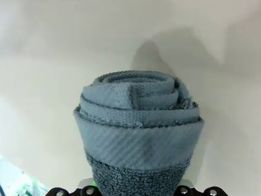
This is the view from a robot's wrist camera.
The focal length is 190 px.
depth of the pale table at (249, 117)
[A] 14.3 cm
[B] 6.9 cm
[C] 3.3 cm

[A]

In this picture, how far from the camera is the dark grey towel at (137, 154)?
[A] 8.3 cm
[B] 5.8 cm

[A]

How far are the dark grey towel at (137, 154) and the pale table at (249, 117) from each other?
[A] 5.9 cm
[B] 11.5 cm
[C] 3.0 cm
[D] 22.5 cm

[B]

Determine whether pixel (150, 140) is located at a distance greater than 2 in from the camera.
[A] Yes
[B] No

[A]

